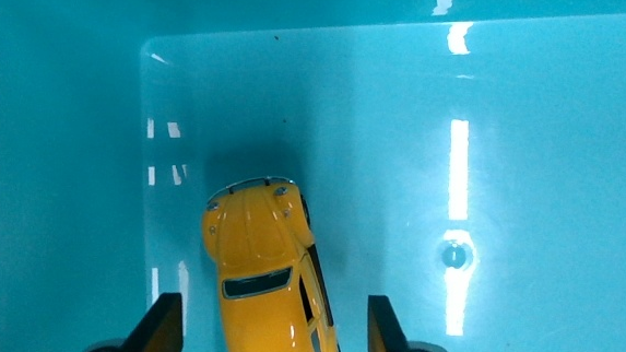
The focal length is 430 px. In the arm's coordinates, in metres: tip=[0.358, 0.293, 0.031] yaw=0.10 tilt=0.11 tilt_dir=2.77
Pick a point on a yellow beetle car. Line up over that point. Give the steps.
Yellow beetle car: pixel (278, 321)
Where the gripper would land: (275, 312)
Offset right in the image ≈ 0.002 m
Offset up in the image ≈ -0.002 m
Image right, in the arm's axes = (cos(yaw), sin(yaw)) = (cos(0.10), sin(0.10)) = (0.995, 0.100)
Image up, in the arm's axes = (-sin(yaw), cos(yaw)) = (-0.100, 0.995)
Move = offset right × image right + offset up × image up = 0.002 × (0.995, 0.100) + (-0.002) × (-0.100, 0.995) = (0.002, -0.002) m
New position = tip + move = (0.358, 0.293) + (0.002, -0.002) = (0.360, 0.291) m
Length of the move = √(0.002² + (-0.002)²) = 0.003 m
Lined up before moving (within 0.02 m)? 0.003 < 0.02, so yes
